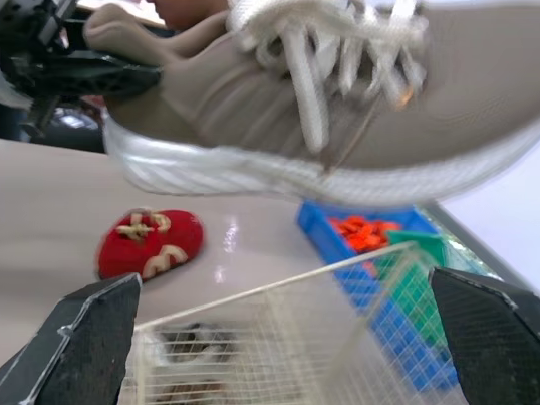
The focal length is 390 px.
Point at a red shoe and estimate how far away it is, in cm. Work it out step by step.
Position in the image: (148, 244)
Edge pixels: (149, 279), (151, 211)
Span in pixels = √((151 - 149)² + (279 - 211)²) = 68 px
True span ≈ 8.1 cm
Depth = focal length · true span / span in pixels = 390 · 8.1 / 68 = 46.5 cm
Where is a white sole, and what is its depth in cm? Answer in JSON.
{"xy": [429, 184], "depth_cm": 18.8}
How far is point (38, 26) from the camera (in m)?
0.205
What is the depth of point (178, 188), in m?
0.220
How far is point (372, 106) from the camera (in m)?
0.170
